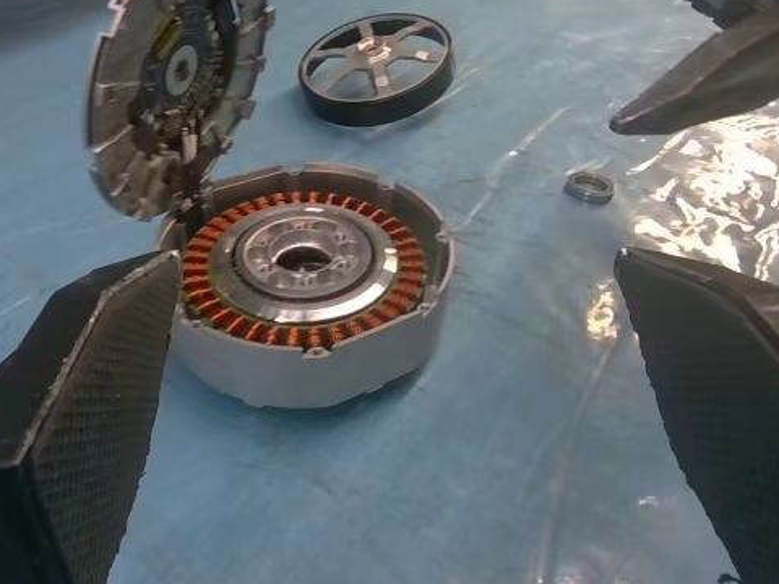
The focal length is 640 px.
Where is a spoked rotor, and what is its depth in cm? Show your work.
Position in the image: (375, 67)
Endpoints: (303, 95), (451, 45)
Apparent size = sqrt((451 - 303)^2 + (95 - 45)^2) = 156 px
Physical size: about 8.0 cm
Distance = focal length * physical size / apparent size = 640 * 8.0 / 156 = 32.8 cm
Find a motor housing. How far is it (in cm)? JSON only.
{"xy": [304, 283], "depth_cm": 18.9}
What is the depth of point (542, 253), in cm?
24.2
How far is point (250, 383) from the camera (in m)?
0.176
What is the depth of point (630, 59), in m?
0.393
